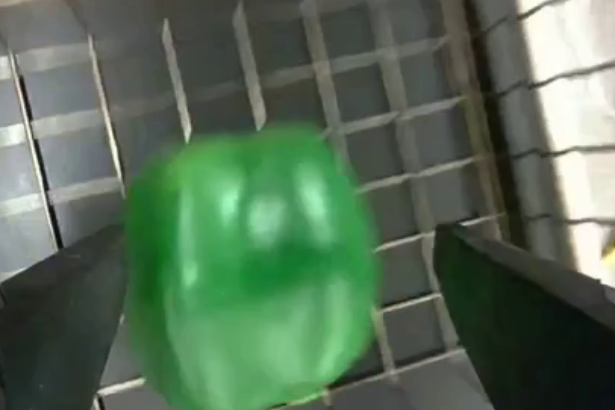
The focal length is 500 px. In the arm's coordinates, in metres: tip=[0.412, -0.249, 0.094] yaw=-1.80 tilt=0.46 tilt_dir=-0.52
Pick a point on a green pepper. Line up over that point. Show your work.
Green pepper: at (255, 273)
Spot straight below the gripper: (281, 245)
Error right in the image ≈ -0.007 m
Error up in the image ≈ -0.007 m
Image right, in the arm's axes = (cos(yaw), sin(yaw)) = (cos(-1.80), sin(-1.80)) = (-0.227, -0.974)
Image up, in the arm's axes = (-sin(yaw), cos(yaw)) = (0.974, -0.227)
Move = error right × image right + error up × image up = -0.007 × (-0.227, -0.974) + (-0.007) × (0.974, -0.227) = (-0.005, 0.008) m
Goal = tip + move = (0.412, -0.249) + (-0.005, 0.008) = (0.407, -0.241) m
Distance to move = √((-0.005)² + 0.008²) = 0.009 m
Lined up to begin with (within 0.02 m)? 0.009 < 0.02, so yes
